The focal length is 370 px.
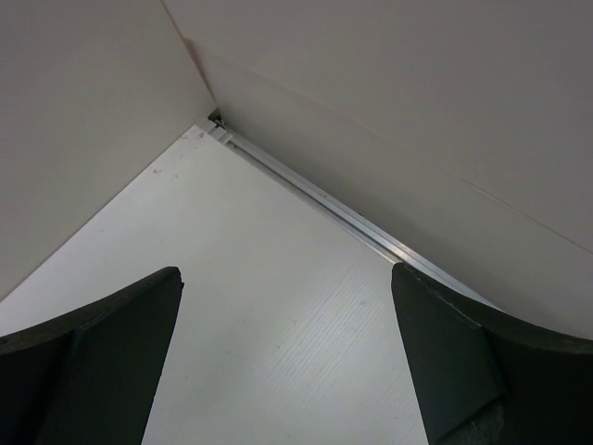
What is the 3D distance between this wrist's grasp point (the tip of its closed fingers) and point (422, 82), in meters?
0.23

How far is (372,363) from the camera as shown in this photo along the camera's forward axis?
43.1 centimetres

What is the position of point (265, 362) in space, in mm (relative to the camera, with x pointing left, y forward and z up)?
(41, 456, -172)

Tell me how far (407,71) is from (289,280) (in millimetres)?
302

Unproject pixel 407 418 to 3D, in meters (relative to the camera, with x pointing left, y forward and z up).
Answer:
(-0.120, 0.400, -0.213)

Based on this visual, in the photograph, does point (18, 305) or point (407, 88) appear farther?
point (18, 305)

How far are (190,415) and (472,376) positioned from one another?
0.45 meters

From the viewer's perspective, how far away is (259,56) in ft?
1.45

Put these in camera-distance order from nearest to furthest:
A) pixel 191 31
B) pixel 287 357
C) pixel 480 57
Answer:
1. pixel 480 57
2. pixel 287 357
3. pixel 191 31

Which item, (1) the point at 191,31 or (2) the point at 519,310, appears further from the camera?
(1) the point at 191,31

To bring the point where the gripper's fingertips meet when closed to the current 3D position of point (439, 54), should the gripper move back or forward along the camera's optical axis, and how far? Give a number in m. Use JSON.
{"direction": "forward", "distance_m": 0.113}

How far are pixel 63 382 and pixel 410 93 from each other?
314 mm

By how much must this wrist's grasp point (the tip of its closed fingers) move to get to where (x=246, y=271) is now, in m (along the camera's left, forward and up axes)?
(0.069, 0.369, -0.046)

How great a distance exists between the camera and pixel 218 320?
492 millimetres

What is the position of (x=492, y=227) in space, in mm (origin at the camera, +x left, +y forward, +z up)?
(-200, 374, -3)

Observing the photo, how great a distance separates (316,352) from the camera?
0.45 meters

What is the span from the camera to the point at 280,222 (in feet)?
1.78

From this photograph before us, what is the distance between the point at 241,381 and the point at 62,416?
0.41 m

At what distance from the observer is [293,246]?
1.711 ft

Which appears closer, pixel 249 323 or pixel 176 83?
pixel 249 323

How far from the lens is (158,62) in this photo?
1.795 feet

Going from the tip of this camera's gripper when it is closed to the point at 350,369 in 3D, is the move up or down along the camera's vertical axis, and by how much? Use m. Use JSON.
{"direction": "down", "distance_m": 0.152}

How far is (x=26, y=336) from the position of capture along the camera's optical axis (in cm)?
8.0

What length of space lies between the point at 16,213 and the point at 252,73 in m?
0.39

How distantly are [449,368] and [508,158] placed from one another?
0.25 metres

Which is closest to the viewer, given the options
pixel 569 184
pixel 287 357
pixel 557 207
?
pixel 569 184

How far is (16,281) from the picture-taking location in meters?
0.58
